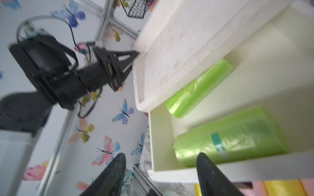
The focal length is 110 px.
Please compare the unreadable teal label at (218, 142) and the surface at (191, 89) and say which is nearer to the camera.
unreadable teal label at (218, 142)

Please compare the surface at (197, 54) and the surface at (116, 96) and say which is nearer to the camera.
surface at (197, 54)

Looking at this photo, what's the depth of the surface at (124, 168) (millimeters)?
95

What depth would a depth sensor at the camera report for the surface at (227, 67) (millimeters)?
166

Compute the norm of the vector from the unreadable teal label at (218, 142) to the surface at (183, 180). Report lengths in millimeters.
64

